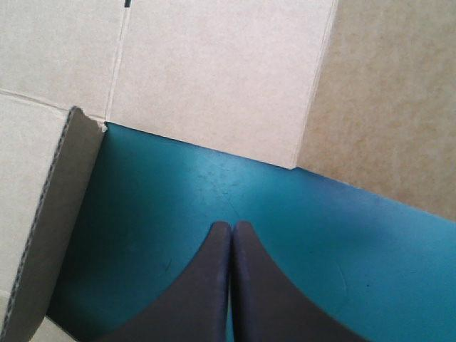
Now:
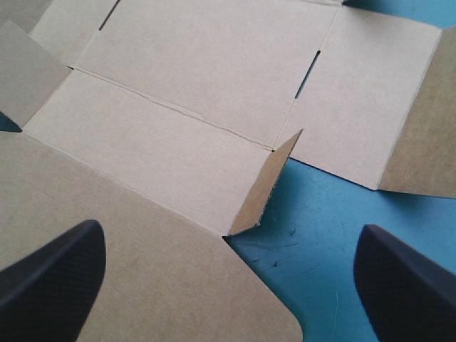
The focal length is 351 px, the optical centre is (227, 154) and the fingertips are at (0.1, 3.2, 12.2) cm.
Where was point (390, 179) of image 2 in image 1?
[316, 149]
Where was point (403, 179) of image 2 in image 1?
[339, 152]
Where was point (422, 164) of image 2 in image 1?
[372, 119]
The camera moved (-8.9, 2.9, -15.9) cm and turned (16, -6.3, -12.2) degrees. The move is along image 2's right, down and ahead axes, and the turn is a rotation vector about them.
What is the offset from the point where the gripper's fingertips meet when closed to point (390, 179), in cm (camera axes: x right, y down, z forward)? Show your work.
Match in image 1: (316, 149)
Lens distortion: small
Corrected for the turn = (316, 149) rotated by (-16, 6.3, 12.2) degrees = (351, 276)
Shift in y = 276 - 179 = 97 px
Pixels from centre = 276 - 154 = 122 px
Depth = (focal length × move down - pixels from centre × move ahead) / shift = (351 × 2.9 - 122 × (-15.9)) / 97 = (1017.9 - (-1939.8)) / 97 = 2957.7 / 97 = 30.5 cm
Right of the camera = (x - centre x) × depth / focal length = (390 - 227) × 30.5 / 351 = 14.2 cm
Down from the camera = (y - centre y) × depth / focal length = (179 - 154) × 30.5 / 351 = 2.2 cm
Offset = (right, down, depth) - fingertips = (14.2, 2.2, 30.5) - (0.1, 3.2, 12.2) = (14.1, -1.0, 18.3) cm
Between the fingers? no
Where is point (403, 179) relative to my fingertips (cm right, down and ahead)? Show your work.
Match in image 1: (339, 152)
Lens distortion: small
Corrected for the turn = (339, 152) rotated by (-16, 6.3, 12.2) degrees = (377, 285)
Shift in y = 285 - 179 = 106 px
Pixels from centre = 285 - 154 = 131 px
Depth = (focal length × move down - pixels from centre × move ahead) / shift = (351 × 2.9 - 131 × (-15.9)) / 106 = (1017.9 - (-2082.9)) / 106 = 3100.8 / 106 = 29.3 cm
Right of the camera = (x - centre x) × depth / focal length = (403 - 227) × 29.3 / 351 = 14.7 cm
Down from the camera = (y - centre y) × depth / focal length = (179 - 154) × 29.3 / 351 = 2.1 cm
Offset = (right, down, depth) - fingertips = (14.7, 2.1, 29.3) - (0.1, 3.2, 12.2) = (14.6, -1.1, 17.1) cm
Between the fingers? no
